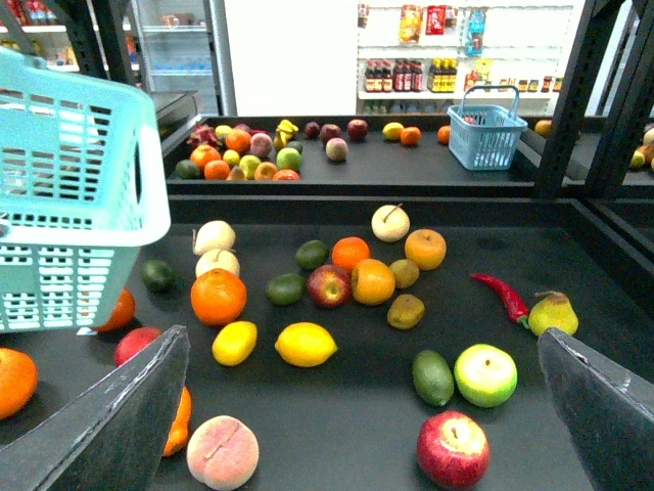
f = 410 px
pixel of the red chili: column 512, row 299
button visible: no
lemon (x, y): column 306, row 346
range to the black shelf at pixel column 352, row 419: 56.1 cm
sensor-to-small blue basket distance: 131.1 cm
